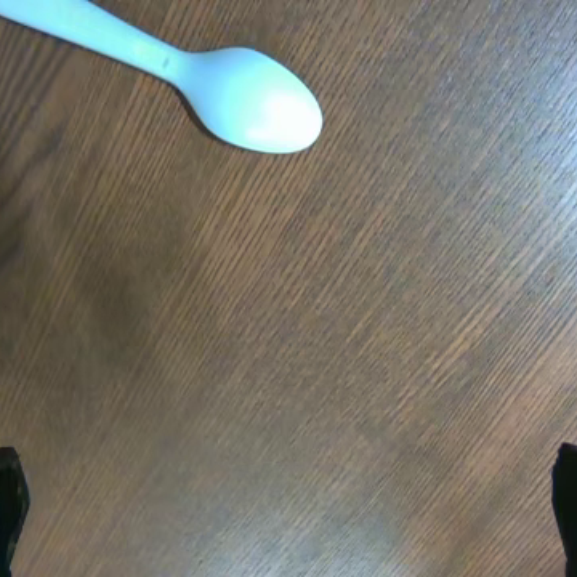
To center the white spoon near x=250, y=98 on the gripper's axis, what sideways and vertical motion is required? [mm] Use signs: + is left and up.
10, 55
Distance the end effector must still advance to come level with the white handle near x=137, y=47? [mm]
142
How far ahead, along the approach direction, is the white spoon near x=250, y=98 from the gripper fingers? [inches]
5.1
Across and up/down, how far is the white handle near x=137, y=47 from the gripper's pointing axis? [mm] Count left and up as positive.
53, 72
